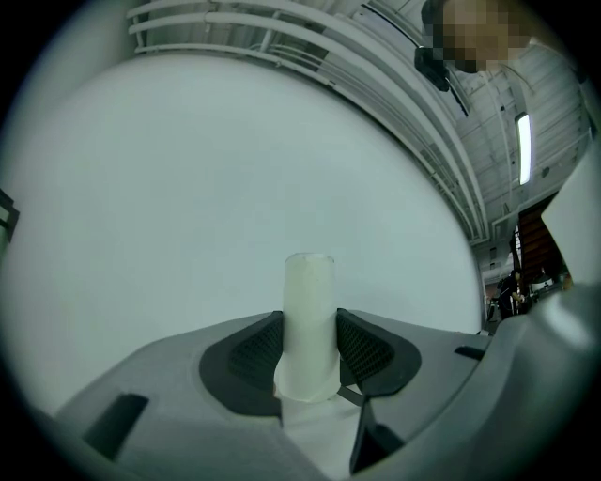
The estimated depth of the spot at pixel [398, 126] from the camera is 93.6 centimeters.
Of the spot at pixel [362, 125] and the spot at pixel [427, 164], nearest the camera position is the spot at pixel [362, 125].
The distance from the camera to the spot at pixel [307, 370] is 9.2 centimeters.
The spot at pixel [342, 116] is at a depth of 69.4 centimeters.
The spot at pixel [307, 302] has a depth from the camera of 10.2 centimeters.
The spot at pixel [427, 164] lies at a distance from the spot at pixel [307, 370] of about 179.9 centimeters.
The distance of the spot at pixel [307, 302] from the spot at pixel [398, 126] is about 161.3 centimeters.
